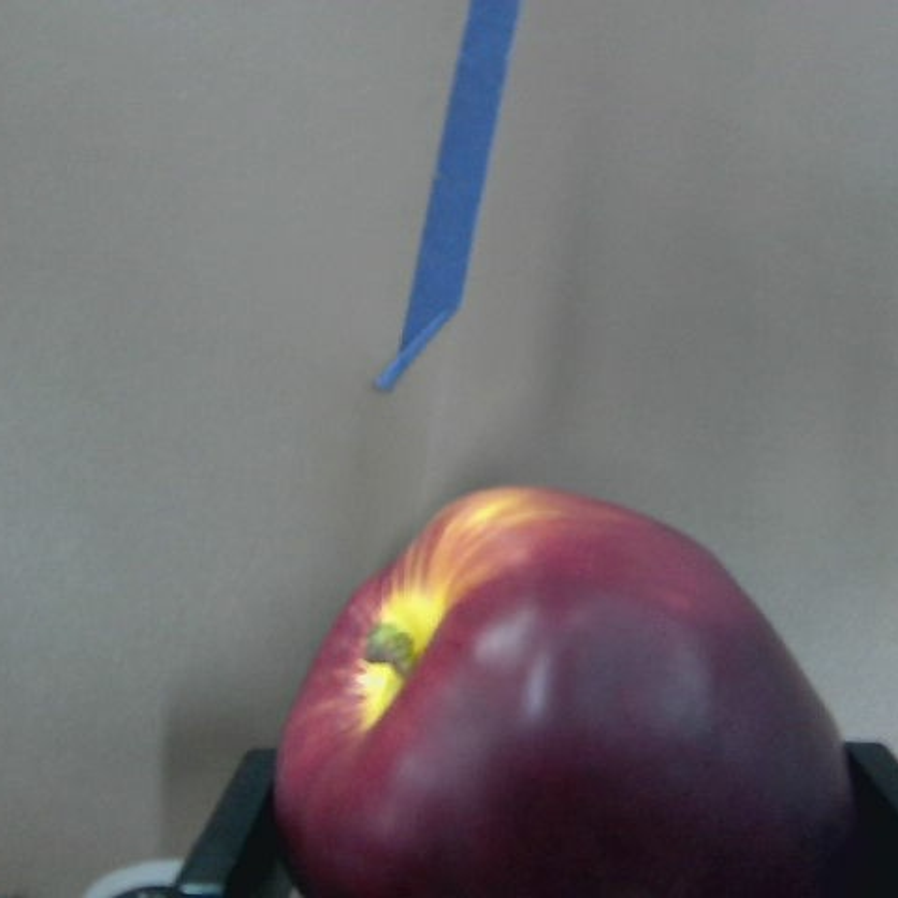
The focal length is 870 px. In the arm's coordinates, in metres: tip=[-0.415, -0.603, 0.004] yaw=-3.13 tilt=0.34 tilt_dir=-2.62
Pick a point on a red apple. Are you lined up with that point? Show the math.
Red apple: at (550, 709)
Where the gripper would land: (558, 763)
Offset right in the image ≈ -0.018 m
Offset up in the image ≈ 0.021 m
Image right, in the arm's axes = (cos(yaw), sin(yaw)) = (cos(-3.13), sin(-3.13)) = (-1.000, -0.012)
Image up, in the arm's axes = (-sin(yaw), cos(yaw)) = (0.012, -1.000)
Move = offset right * image right + offset up * image up = -0.018 * (-1.000, -0.012) + 0.021 * (0.012, -1.000) = (0.018, -0.021) m
Target = tip + move = (-0.415, -0.603) + (0.018, -0.021) = (-0.397, -0.624) m
Distance to move = sqrt(0.018^2 + (-0.021)^2) = 0.028 m
Lined up (within 0.02 m)? 0.028 >= 0.02, so no
